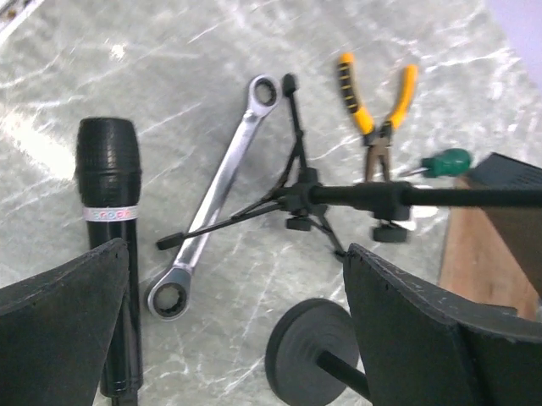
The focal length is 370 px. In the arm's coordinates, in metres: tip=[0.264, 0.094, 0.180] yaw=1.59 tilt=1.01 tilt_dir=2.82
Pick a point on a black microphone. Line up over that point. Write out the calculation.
Black microphone: at (107, 172)
Where the gripper would land: (147, 232)
Gap right in the picture ~ -0.035 m
Gap up in the picture ~ 0.042 m
Picture right, in the arm's axes = (cos(yaw), sin(yaw)) = (cos(1.59), sin(1.59)) = (-0.019, 1.000)
Picture up, in the arm's axes = (-sin(yaw), cos(yaw)) = (-1.000, -0.019)
Move = gap right * picture right + gap up * picture up = -0.035 * (-0.019, 1.000) + 0.042 * (-1.000, -0.019) = (-0.041, -0.036) m
New position = tip + move = (0.264, 0.094) + (-0.041, -0.036) = (0.223, 0.058) m
Length of the move = sqrt((-0.041)**2 + (-0.036)**2) = 0.055 m
Lined up to begin with (within 0.02 m)? 0.055 >= 0.02, so no
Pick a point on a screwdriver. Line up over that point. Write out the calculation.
Screwdriver: at (450, 164)
Where the gripper would land: (147, 232)
Gap right in the picture ~ 0.343 m
Gap up in the picture ~ 0.077 m
Picture right, in the arm's axes = (cos(yaw), sin(yaw)) = (cos(1.59), sin(1.59)) = (-0.019, 1.000)
Picture up, in the arm's axes = (-sin(yaw), cos(yaw)) = (-1.000, -0.019)
Move = gap right * picture right + gap up * picture up = 0.343 * (-0.019, 1.000) + 0.077 * (-1.000, -0.019) = (-0.084, 0.342) m
New position = tip + move = (0.264, 0.094) + (-0.084, 0.342) = (0.180, 0.436) m
Length of the move = sqrt((-0.084)**2 + 0.342**2) = 0.352 m
Lined up to begin with (within 0.02 m)? 0.352 >= 0.02, so no
